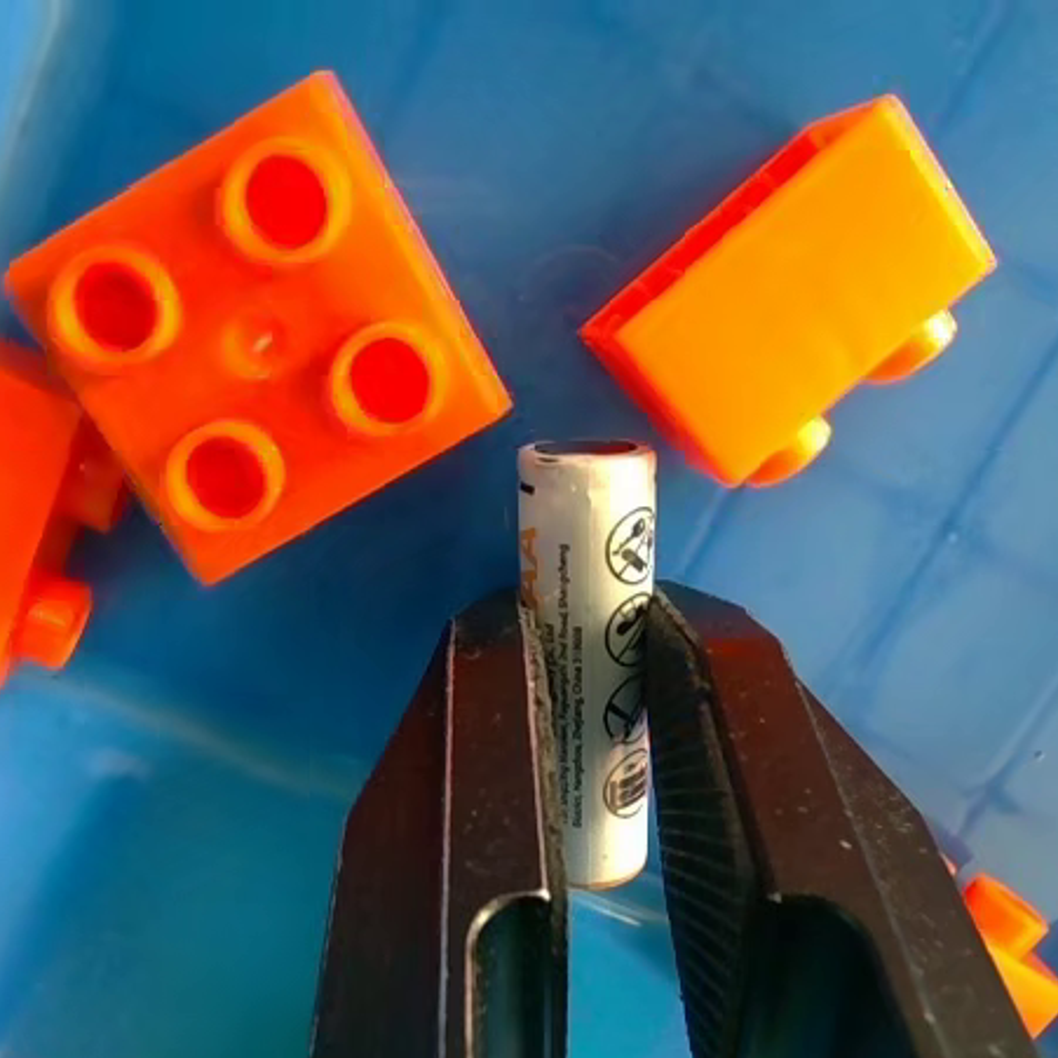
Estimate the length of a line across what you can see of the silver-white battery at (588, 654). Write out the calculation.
True span ≈ 4.8 cm
Edge pixels: (588, 444), (588, 887)
Apparent span = 887 - 444 = 443 px
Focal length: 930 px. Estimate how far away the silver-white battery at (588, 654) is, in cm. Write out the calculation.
Distance from the camera = focal length * true span / apparent span = 930 * 4.8 / 443 = 10.1 cm
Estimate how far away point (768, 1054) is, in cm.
6.4
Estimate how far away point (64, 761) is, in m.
0.104
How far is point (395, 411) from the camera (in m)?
0.084
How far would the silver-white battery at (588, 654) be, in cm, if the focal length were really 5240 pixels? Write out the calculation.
Distance from the camera = focal length * true span / apparent span = 5240 * 4.8 / 443 = 56.8 cm
